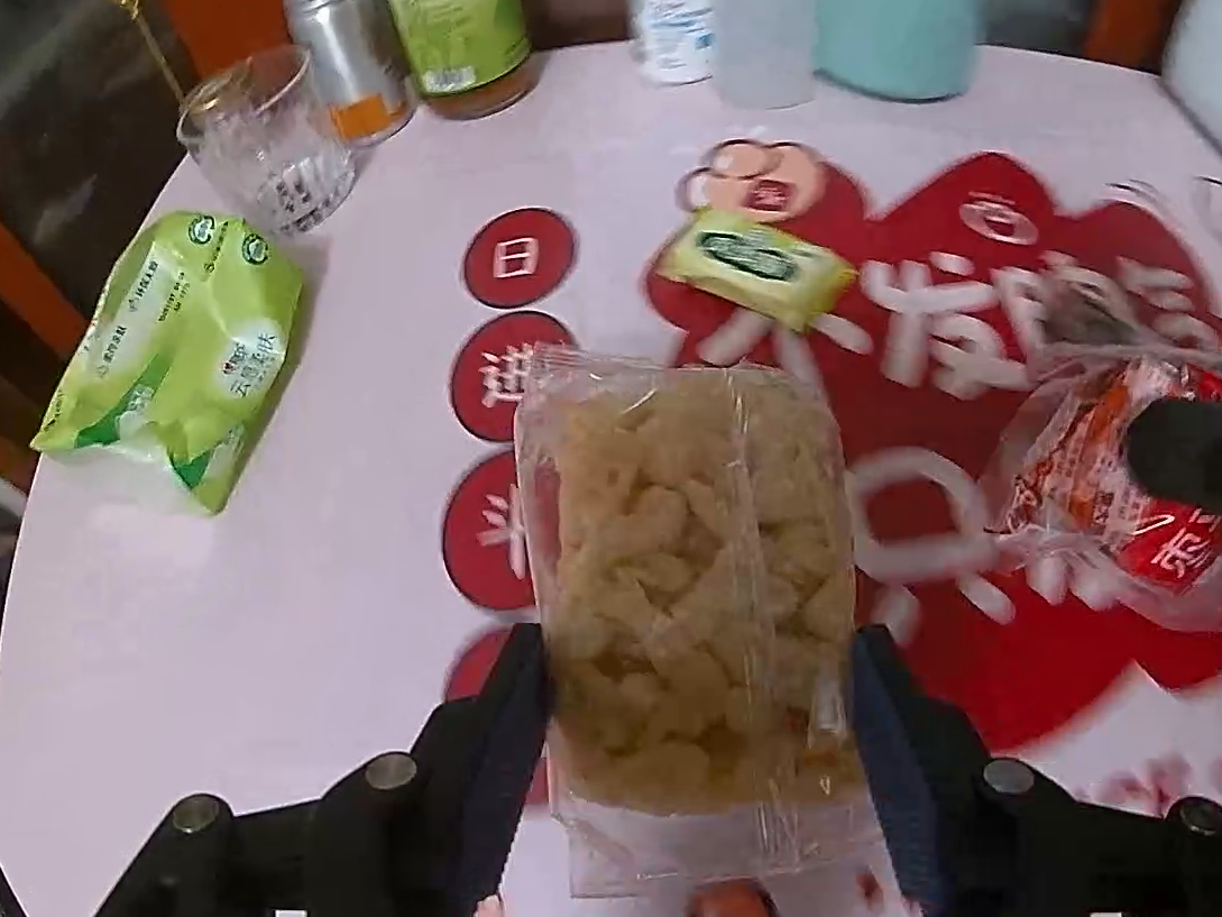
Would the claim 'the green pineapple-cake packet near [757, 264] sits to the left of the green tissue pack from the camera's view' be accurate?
no
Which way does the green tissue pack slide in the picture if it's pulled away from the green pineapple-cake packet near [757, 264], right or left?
left
